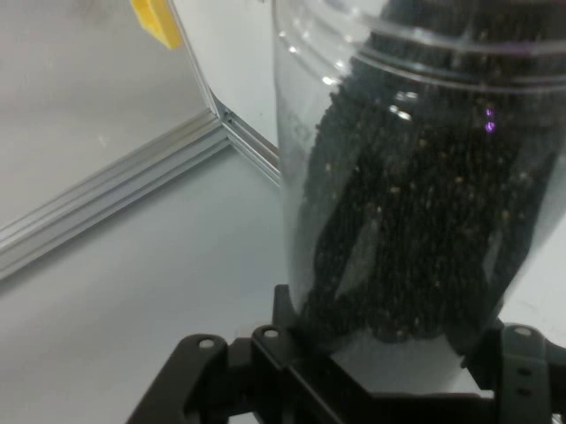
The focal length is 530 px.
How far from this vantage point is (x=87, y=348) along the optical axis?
0.783 metres

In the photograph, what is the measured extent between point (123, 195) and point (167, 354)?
34.2 centimetres

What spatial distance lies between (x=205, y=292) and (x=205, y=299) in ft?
0.043

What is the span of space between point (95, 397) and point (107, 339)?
89 mm

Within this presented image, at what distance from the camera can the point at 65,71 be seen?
4.294 ft

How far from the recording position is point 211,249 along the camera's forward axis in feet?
2.833

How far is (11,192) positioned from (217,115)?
448mm

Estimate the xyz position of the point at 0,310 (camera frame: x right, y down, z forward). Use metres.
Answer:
(-0.455, 0.160, 0.869)

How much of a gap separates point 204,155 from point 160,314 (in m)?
0.349

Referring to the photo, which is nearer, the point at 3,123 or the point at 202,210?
the point at 202,210

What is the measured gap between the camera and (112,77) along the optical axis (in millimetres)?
1277

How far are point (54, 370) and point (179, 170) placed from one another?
406 mm

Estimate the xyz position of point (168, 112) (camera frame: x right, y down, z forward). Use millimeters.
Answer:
(-253, -218, 1179)

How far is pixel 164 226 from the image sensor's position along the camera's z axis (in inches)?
36.49

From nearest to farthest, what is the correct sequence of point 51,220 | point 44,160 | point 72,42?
point 51,220
point 44,160
point 72,42

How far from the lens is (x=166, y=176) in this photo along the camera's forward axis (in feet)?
3.273

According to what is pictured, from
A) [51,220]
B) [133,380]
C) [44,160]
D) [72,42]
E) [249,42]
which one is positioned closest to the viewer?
[249,42]

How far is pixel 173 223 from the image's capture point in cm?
92.7

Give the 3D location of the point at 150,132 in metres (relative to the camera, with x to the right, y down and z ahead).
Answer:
(-0.284, -0.170, 1.148)

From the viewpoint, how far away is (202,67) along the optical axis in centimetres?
76.8

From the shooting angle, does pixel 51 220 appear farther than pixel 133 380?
Yes

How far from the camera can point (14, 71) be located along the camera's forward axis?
1.333m

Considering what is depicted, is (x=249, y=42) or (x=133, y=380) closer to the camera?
(x=249, y=42)
